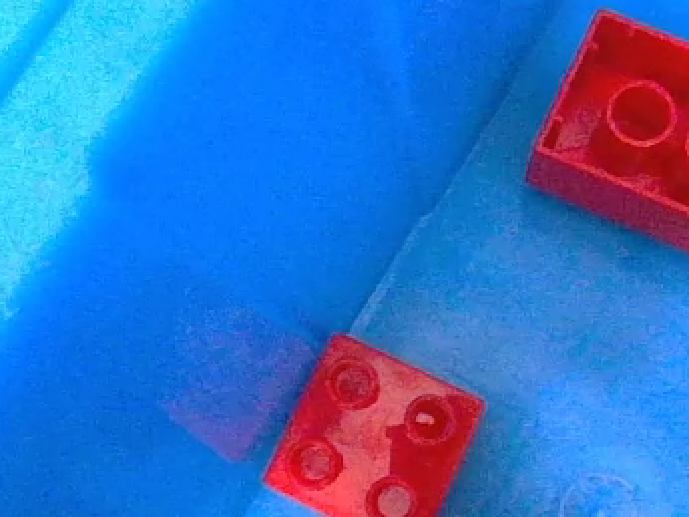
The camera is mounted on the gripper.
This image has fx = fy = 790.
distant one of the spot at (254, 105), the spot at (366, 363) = the spot at (366, 363)
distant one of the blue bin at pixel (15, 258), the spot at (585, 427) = the spot at (585, 427)
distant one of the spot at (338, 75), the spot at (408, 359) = the spot at (408, 359)
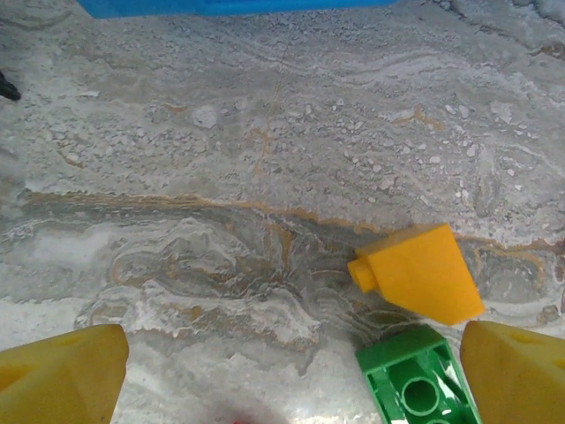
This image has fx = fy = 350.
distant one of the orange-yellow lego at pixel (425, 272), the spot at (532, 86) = the spot at (532, 86)
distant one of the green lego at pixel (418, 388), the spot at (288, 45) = the spot at (288, 45)
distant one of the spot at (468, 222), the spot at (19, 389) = the spot at (468, 222)
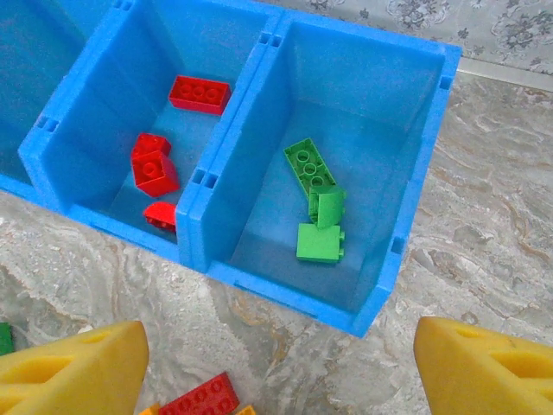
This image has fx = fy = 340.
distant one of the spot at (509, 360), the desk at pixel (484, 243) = the desk at pixel (484, 243)
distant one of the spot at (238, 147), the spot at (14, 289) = the spot at (14, 289)
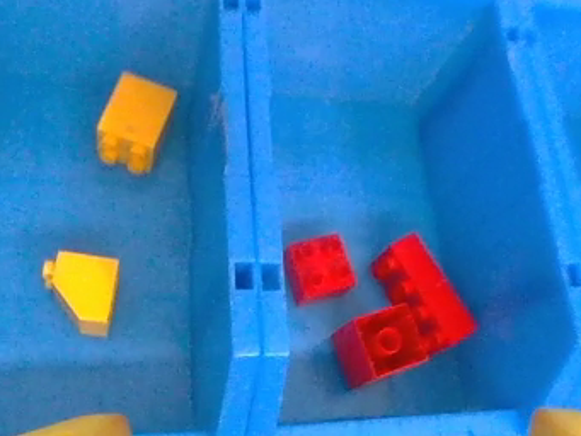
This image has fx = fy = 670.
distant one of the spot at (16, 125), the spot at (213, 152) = the spot at (16, 125)
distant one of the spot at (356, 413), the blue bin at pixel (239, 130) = the spot at (356, 413)
